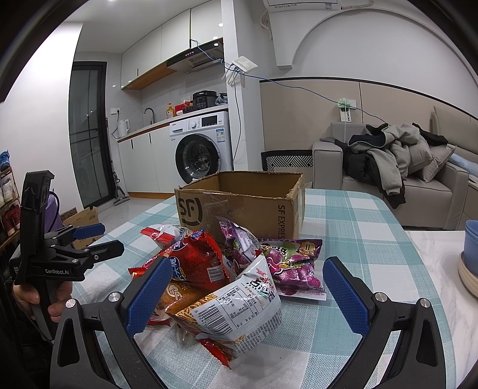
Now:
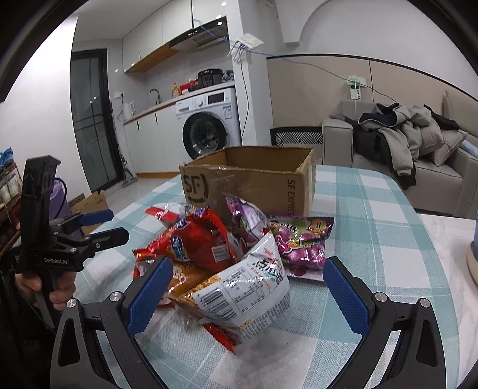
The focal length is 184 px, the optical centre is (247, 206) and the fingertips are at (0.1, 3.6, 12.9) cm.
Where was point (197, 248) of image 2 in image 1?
[193, 269]
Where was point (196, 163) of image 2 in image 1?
[190, 187]
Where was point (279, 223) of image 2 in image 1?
[270, 246]
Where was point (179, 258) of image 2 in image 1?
[176, 277]
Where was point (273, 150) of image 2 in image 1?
[264, 176]
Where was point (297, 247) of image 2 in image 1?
[288, 268]
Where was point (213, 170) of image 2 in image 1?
[207, 194]
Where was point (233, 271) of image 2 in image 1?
[228, 289]
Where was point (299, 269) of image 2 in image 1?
[289, 288]
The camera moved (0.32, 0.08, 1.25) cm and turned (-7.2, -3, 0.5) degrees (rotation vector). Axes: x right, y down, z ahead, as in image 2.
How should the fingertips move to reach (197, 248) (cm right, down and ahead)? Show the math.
Match in image 1: (193, 269)
Lens distortion: small
With the camera's turn undone = (193, 269) rotated by (7.2, 3, -0.5) degrees = (205, 244)
Disparity in x = 205 - 197 = 8 px, too small to triangulate
Depth ≈ 16.8 cm
Right of the camera ≈ -4.7 cm
Down from the camera ≈ 4.0 cm
From the fingertips = (right, down, depth) - fingertips = (-4.7, 4.0, 16.8) - (0.1, 3.6, 12.9) = (-4.8, 0.4, 3.9) cm
Between the fingers? no
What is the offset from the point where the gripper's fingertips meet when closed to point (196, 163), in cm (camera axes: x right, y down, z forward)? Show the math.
Match in image 1: (190, 187)
Lens distortion: small
With the camera's turn undone = (190, 187) rotated by (7.2, 3, -0.5) degrees = (199, 164)
Disparity in x = 199 - 196 = 3 px, too small to triangulate
Depth ≈ 31.8 cm
Right of the camera ≈ -9.3 cm
Down from the camera ≈ -7.9 cm
From the fingertips = (right, down, depth) - fingertips = (-9.3, -7.9, 31.8) - (0.1, 3.6, 12.9) = (-9.4, -11.5, 18.9) cm
Between the fingers? no
